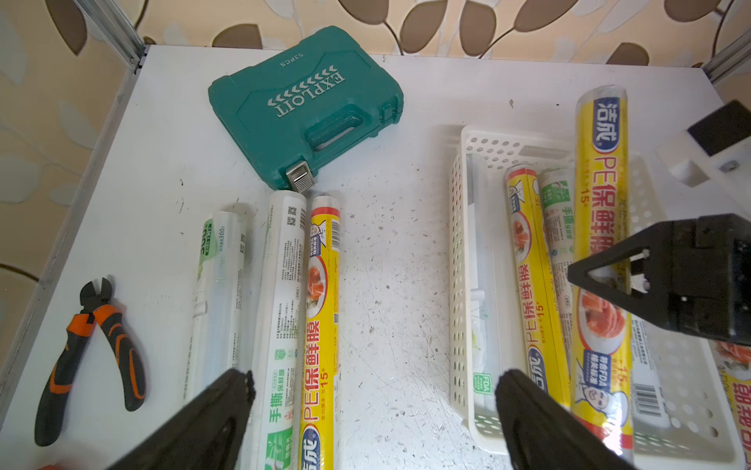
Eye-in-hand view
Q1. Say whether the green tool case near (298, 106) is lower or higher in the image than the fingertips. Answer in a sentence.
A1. In the image, the green tool case near (298, 106) appears higher than the fingertips.

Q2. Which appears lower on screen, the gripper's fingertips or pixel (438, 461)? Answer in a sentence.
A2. Pixel (438, 461) is lower in the image.

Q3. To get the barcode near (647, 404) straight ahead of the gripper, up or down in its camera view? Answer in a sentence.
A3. In the camera picture, the vertical way to aim at the barcode near (647, 404) is down.

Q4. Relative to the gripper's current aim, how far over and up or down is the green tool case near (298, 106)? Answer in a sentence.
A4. The lateral and vertical move bringing the gripper in line with the green tool case near (298, 106) is 0.109 m to the left and 0.071 m up.

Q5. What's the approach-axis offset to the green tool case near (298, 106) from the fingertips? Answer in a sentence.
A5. The along-axis distance from the fingertips to the green tool case near (298, 106) works out to 0.353 m.

